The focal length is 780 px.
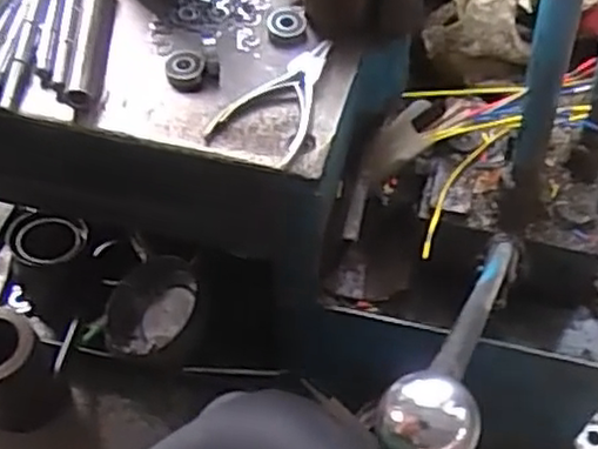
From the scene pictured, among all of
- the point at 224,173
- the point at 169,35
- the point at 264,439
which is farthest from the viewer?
the point at 169,35

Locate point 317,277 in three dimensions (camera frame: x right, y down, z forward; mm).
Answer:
(17, 47, 680)

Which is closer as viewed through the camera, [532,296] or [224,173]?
[224,173]

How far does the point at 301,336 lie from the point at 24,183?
0.939ft

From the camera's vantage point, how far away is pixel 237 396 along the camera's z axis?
42.1cm

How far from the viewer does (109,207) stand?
0.67m

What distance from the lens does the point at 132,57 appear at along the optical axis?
0.65 meters

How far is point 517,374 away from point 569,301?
0.272ft

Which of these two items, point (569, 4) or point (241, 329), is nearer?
point (569, 4)

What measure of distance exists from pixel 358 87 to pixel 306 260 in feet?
0.50

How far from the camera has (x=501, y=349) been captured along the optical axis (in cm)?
68.7

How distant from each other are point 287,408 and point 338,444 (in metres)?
0.03

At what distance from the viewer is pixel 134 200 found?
0.65 meters

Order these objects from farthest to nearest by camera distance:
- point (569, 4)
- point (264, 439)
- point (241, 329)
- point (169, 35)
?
point (241, 329) > point (169, 35) > point (569, 4) > point (264, 439)

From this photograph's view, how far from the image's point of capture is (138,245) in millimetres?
960

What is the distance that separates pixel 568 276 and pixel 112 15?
454 millimetres

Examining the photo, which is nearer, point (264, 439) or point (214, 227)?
point (264, 439)

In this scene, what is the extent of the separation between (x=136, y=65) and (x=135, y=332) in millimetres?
405

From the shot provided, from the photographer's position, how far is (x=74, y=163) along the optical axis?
62.7cm

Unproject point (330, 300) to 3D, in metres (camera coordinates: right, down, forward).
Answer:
(0.029, 0.069, 0.708)

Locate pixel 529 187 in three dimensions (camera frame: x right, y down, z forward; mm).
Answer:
(184, -30, 610)

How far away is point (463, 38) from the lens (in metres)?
0.75

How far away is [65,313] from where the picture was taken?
0.98 metres
